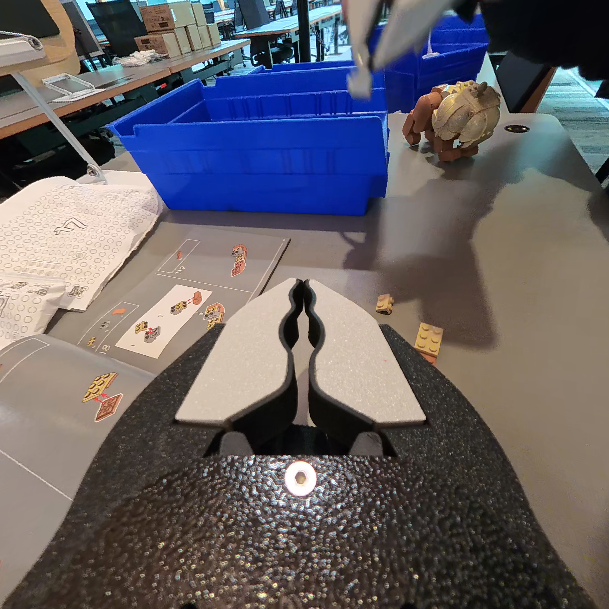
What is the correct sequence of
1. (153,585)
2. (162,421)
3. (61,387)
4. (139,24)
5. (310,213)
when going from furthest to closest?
(139,24) > (310,213) > (61,387) > (162,421) > (153,585)

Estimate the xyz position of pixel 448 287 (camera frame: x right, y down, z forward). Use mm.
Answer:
(126, -15, 223)

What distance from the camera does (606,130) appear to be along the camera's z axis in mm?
2022

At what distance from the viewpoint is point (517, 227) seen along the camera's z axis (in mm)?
265

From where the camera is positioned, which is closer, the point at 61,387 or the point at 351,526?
the point at 351,526

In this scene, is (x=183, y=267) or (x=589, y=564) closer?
(x=589, y=564)

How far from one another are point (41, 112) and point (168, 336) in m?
1.729

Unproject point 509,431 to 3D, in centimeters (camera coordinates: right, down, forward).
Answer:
(12.1, 7.5, 15.1)

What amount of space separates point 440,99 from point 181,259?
1.311 feet

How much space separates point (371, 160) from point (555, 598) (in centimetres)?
27.8

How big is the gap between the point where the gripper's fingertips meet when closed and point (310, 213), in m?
0.199

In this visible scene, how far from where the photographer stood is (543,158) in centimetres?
35.1

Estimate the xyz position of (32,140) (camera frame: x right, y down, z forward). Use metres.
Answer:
(-1.271, -0.763, 1.192)

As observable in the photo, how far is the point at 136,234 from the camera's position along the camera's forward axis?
0.297m

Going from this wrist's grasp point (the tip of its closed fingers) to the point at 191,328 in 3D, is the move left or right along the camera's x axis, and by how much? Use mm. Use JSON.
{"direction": "left", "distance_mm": 92}

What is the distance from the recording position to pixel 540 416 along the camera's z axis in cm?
15.4

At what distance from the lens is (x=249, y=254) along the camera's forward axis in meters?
0.273

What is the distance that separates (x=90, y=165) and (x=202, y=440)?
520 mm

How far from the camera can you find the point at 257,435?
69 millimetres

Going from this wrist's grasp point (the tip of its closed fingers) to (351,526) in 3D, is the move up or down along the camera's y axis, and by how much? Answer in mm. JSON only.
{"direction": "down", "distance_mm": 49}

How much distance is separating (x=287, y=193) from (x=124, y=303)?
203 millimetres

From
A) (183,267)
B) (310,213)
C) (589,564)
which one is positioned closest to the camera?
(589,564)

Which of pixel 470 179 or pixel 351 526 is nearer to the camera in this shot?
pixel 351 526

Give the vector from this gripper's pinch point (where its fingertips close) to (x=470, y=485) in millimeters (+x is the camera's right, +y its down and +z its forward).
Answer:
(34, 48, -91)

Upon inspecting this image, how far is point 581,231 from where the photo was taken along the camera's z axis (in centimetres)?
25.3

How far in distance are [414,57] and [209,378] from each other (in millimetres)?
821

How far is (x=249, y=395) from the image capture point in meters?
0.069
